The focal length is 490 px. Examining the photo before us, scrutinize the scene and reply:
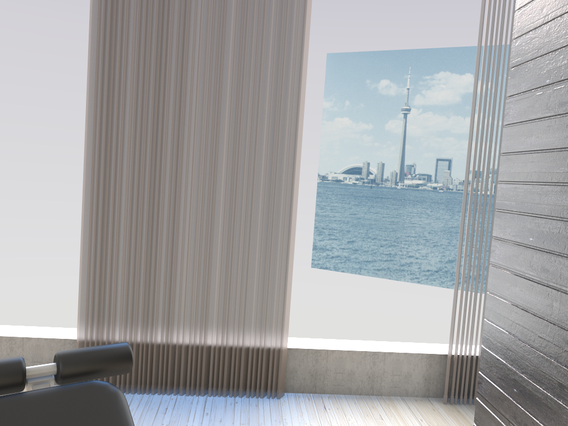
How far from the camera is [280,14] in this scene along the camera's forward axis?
2575 mm

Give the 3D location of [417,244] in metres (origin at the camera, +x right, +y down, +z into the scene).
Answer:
(8.44, 1.98, 31.13)

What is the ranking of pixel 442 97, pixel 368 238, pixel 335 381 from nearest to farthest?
pixel 335 381 → pixel 442 97 → pixel 368 238

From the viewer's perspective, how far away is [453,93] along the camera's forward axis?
98.1ft

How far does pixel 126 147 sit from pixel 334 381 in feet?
5.69

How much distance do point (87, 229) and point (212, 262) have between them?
68 centimetres

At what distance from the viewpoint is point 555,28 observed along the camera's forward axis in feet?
6.17

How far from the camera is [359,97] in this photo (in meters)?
32.4

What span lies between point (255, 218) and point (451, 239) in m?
29.5

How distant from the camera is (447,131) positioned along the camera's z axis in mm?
30120

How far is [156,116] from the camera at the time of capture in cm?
254

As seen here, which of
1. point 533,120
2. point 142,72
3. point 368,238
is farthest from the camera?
point 368,238

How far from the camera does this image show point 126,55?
2.51 metres

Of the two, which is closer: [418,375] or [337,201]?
[418,375]

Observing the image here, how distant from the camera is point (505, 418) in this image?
206 cm

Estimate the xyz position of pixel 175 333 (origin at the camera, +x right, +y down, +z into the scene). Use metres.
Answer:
(-0.59, 0.65, 2.66)

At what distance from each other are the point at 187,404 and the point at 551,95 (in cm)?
222

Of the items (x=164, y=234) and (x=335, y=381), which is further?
(x=335, y=381)

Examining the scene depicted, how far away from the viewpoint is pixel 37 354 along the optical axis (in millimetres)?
2670

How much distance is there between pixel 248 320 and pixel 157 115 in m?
1.19

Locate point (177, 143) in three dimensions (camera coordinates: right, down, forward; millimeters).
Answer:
(-557, -360, 2564)

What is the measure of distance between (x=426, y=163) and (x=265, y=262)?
29.7m

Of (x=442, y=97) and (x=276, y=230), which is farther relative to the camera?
(x=442, y=97)
